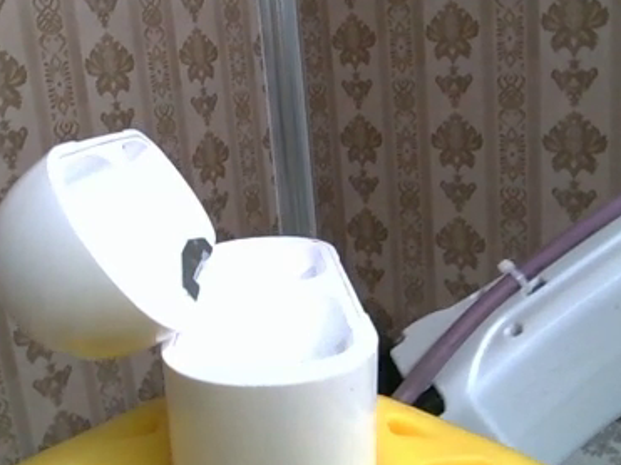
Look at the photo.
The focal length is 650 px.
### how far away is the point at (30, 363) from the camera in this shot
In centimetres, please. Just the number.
69.3

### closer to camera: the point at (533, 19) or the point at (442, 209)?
point at (533, 19)

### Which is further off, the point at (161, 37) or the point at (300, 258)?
point at (161, 37)

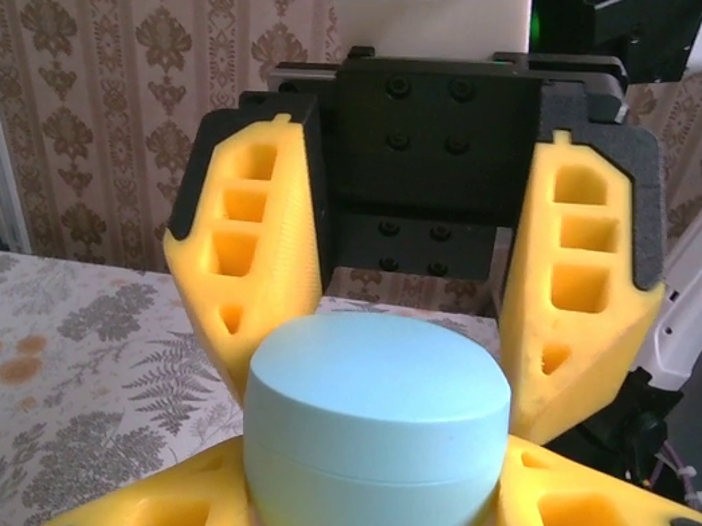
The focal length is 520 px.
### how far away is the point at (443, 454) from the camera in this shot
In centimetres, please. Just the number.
6.4

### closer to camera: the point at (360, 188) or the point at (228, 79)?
point at (360, 188)

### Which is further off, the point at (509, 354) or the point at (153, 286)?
point at (153, 286)

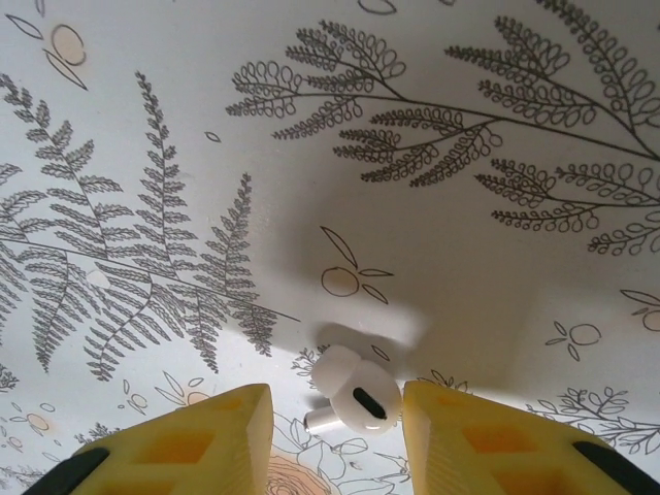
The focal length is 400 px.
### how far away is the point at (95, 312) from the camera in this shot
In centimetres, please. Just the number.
11.6

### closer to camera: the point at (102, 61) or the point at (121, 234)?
point at (102, 61)

